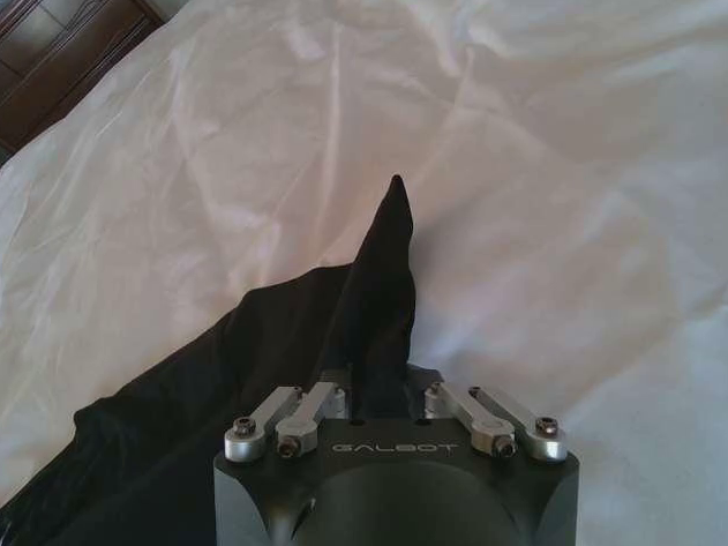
I'd like to know which is nearer the camera: the pinched sleeve fabric near [380, 285] or the spot at [481, 103]. the pinched sleeve fabric near [380, 285]
Roughly how far is the pinched sleeve fabric near [380, 285] from the spot at [396, 66] in the actual scene (centimetres)? A rough figure will do. Don't use digits. twenty-eight centimetres
So how far away from us is the spot at [375, 376] in this picture (centimetres)? A rough figure will do. Don't use digits. twenty-four centimetres
Is the spot at [29, 179] nearer than 200 centimetres to the camera or not? Write 1 for yes and 0 for no. 1
What depth does the camera see the spot at [201, 120] at (centimetres)? A rough figure will do. Don't use digits. sixty-two centimetres
Determine whether the spot at [396, 66] is positioned at a distance of less than 100 centimetres from the camera. Write 1 for yes and 0 for no. 1
